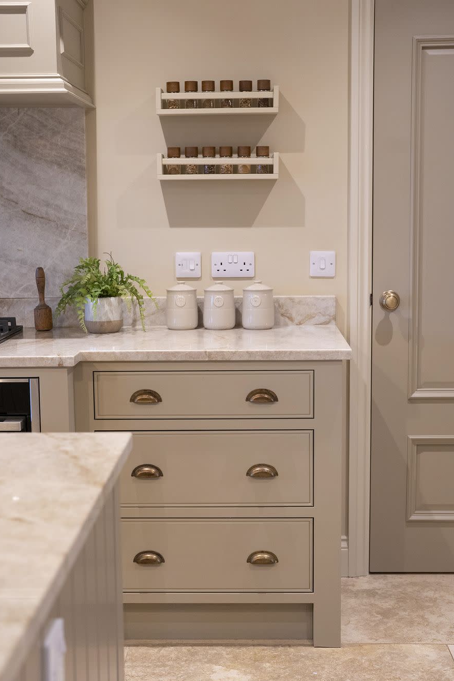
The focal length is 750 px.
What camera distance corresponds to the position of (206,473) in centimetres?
242

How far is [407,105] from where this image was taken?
9.04 feet

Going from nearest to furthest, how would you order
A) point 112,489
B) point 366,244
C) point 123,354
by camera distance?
point 112,489 < point 123,354 < point 366,244

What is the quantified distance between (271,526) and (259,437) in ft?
0.96

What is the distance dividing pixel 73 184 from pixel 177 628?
1.64 metres

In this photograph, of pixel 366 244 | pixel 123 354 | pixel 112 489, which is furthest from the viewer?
pixel 366 244

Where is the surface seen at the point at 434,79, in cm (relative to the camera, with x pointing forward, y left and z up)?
(275, -76, 96)

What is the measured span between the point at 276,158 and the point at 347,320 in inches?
26.3

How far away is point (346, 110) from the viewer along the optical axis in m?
2.79

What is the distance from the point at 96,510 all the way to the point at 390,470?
2.02 m

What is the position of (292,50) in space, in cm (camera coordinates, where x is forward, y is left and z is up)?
(278, -24, 107)

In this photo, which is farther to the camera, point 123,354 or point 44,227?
point 44,227

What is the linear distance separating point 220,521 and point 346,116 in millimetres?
1537

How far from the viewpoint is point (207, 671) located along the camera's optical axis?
230cm

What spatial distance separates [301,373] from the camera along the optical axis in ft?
7.73

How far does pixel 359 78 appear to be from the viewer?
2744 mm

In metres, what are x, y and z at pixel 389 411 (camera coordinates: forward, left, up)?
(2.91, -0.63, -0.27)

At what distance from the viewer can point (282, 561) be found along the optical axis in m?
2.44

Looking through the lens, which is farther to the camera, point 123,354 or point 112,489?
point 123,354

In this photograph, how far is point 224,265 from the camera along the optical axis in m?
2.88

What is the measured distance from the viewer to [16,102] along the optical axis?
271 cm

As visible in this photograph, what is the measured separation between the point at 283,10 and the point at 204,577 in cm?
203
